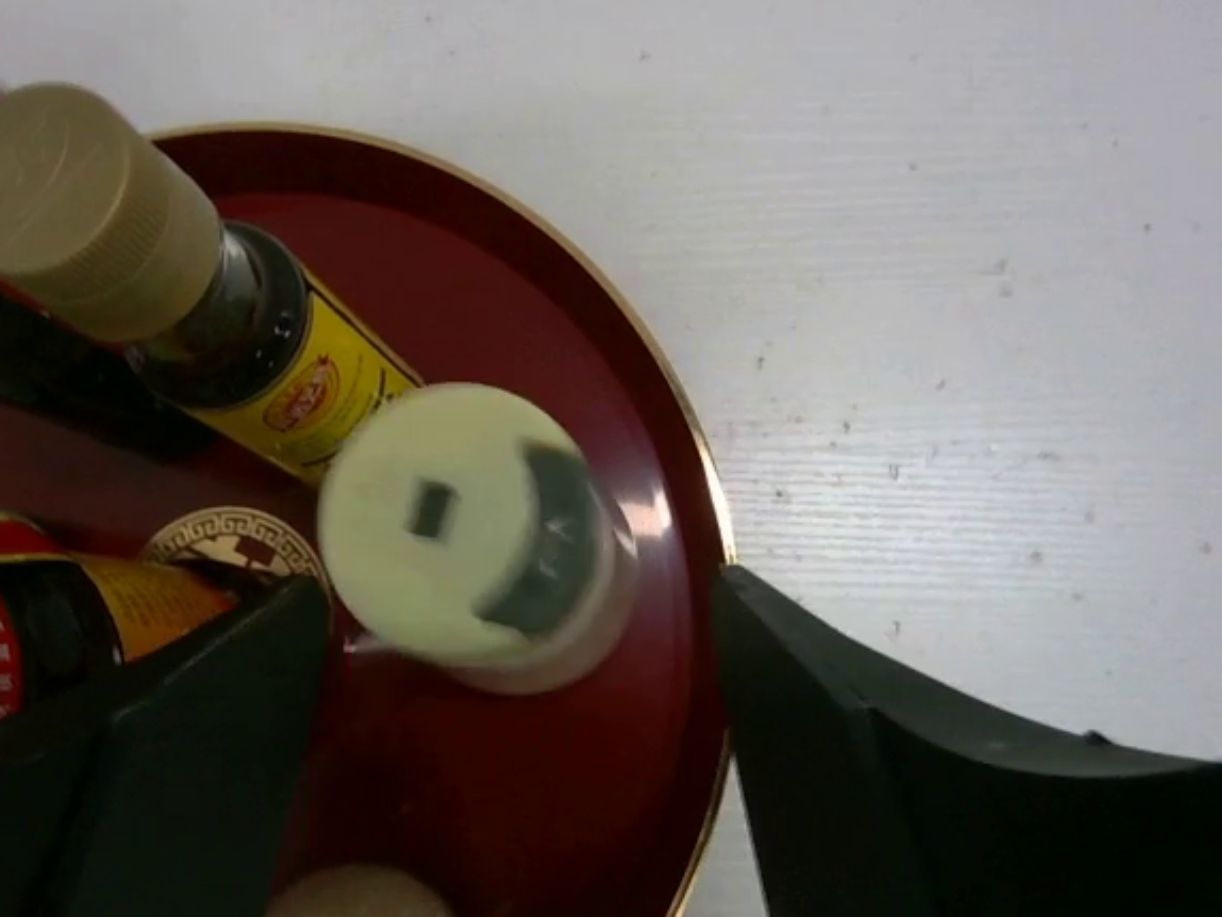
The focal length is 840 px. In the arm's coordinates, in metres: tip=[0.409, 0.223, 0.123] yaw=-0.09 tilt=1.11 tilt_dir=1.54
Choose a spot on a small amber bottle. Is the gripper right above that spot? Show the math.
Small amber bottle: at (58, 197)
Spot straight below the gripper: (515, 589)
Error right in the picture ≈ -0.050 m
Error up in the picture ≈ 0.046 m
Picture right, in the arm's axes = (cos(yaw), sin(yaw)) = (cos(-0.09), sin(-0.09)) = (0.996, -0.090)
Picture up, in the arm's axes = (-sin(yaw), cos(yaw)) = (0.090, 0.996)
Move = error right × picture right + error up × picture up = -0.050 × (0.996, -0.090) + 0.046 × (0.090, 0.996) = (-0.046, 0.050) m
Target = tip + move = (0.409, 0.223) + (-0.046, 0.050) = (0.363, 0.273) m
Distance to move = √((-0.046)² + 0.050²) = 0.068 m
Lined up (within 0.02 m)? 0.068 ≥ 0.02, so no
